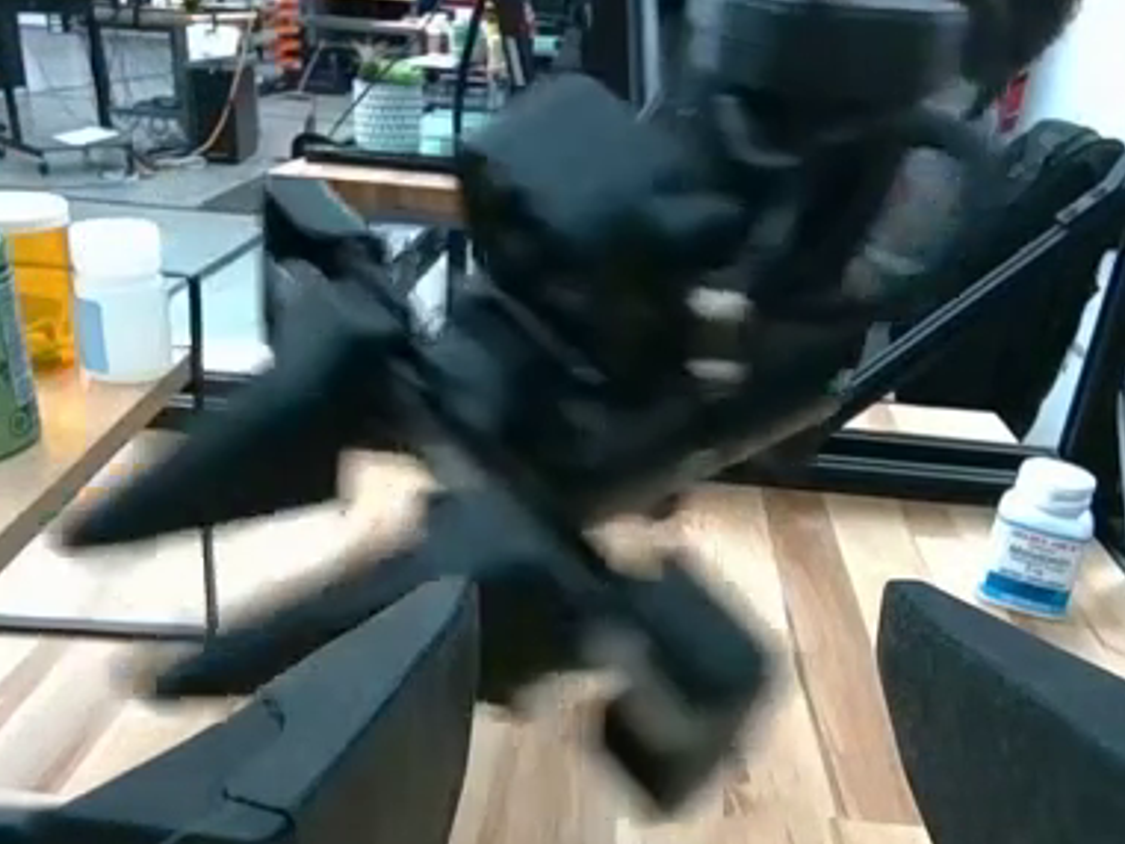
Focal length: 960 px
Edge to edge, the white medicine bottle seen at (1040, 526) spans 5.2 centimetres.
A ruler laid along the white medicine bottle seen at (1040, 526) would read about 9.4 centimetres.
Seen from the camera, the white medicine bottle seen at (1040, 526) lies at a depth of 56.1 centimetres.
